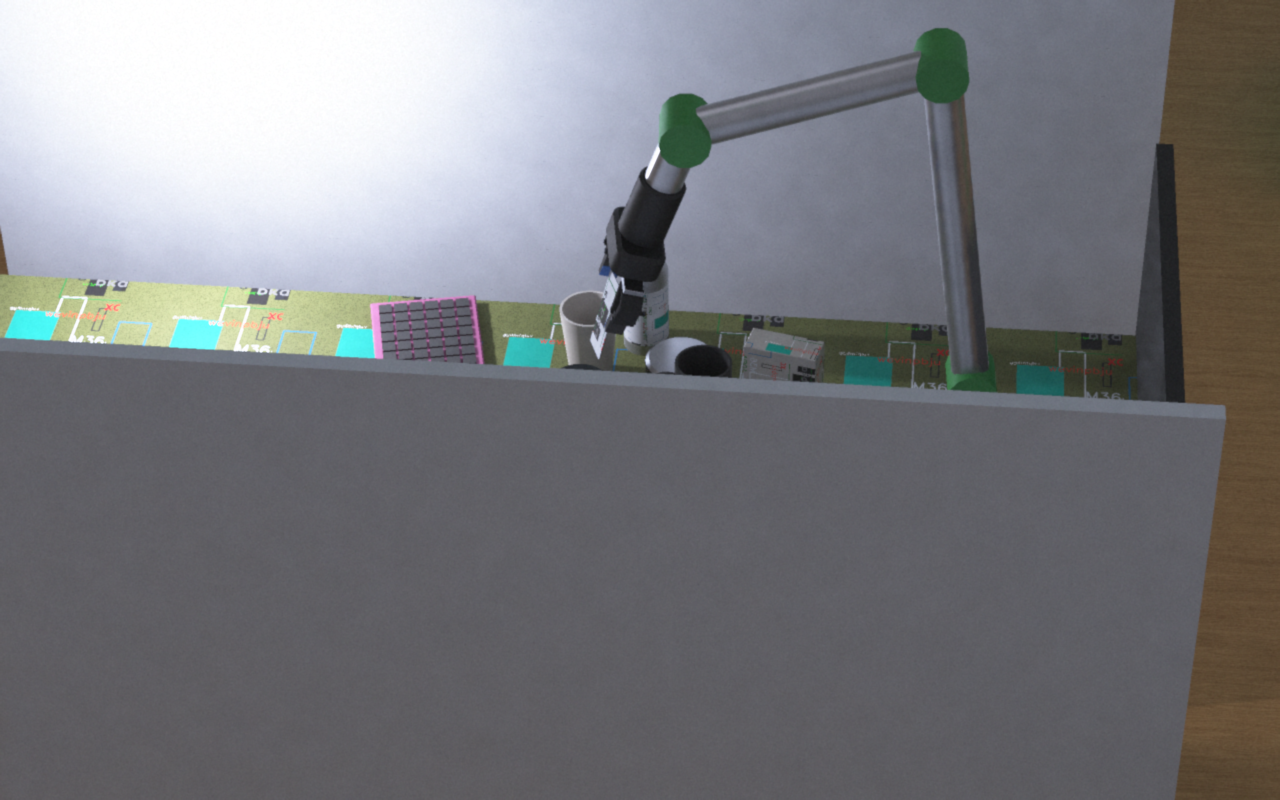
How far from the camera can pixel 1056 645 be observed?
10.007 ft

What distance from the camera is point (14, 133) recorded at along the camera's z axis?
4.09 meters

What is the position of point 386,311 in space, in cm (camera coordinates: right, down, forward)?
(-31.1, -10.8, 386.7)

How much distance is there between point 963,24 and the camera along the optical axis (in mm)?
3835

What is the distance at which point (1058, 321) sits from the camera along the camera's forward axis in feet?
13.46

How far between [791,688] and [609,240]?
53.8 centimetres

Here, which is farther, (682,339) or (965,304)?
(682,339)

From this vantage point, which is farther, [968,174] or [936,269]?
[936,269]

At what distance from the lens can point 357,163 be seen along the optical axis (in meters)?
4.06

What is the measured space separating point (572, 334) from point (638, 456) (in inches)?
30.67

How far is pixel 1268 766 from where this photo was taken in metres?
4.46

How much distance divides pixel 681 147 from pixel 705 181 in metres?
0.81

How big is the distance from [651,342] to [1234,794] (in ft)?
3.92

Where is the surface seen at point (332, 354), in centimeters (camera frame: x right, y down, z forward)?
(-37.3, -5.5, 383.0)

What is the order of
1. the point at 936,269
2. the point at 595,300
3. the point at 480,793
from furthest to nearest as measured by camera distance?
the point at 936,269 > the point at 595,300 > the point at 480,793

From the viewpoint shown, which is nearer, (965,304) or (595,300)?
(965,304)

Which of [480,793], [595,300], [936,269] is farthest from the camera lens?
[936,269]

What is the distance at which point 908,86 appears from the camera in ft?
10.47

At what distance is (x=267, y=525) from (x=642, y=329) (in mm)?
846

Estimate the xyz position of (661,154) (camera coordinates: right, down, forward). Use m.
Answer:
(0.022, -0.251, 3.223)

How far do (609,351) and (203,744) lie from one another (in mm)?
759

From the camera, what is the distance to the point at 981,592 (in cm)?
301.7

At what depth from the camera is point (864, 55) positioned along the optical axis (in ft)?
12.72
